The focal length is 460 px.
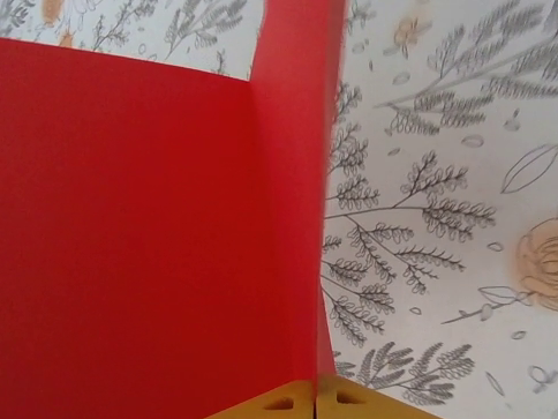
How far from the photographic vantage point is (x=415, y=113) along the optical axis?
0.549ft

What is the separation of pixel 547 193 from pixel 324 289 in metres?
0.093

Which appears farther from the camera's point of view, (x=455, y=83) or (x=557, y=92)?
(x=455, y=83)

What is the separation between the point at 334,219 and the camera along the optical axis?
189 millimetres

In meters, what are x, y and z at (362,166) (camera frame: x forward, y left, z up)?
(0.181, -0.034, 0.017)

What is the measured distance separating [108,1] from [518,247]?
277 mm

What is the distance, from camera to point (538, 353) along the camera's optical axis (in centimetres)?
14.0

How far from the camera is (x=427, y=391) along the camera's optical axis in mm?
163

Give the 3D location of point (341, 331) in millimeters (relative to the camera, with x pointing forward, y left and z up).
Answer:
(186, -26, -51)

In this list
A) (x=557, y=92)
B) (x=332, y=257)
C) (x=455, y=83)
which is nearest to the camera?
(x=557, y=92)

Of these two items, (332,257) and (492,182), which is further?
(332,257)

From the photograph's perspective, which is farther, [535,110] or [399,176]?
[399,176]

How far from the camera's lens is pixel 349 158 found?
185 millimetres

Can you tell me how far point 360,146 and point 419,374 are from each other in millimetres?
91

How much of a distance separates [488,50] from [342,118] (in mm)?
59

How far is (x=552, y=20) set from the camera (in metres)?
0.139

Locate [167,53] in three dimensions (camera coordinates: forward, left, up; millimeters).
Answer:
(259, 61, 86)

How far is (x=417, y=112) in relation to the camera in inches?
6.57

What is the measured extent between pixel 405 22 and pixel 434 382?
13.5 cm

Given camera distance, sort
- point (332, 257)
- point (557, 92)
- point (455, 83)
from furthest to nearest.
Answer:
1. point (332, 257)
2. point (455, 83)
3. point (557, 92)

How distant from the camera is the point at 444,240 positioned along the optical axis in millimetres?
160

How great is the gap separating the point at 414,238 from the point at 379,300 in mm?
29

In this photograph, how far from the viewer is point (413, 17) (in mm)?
168
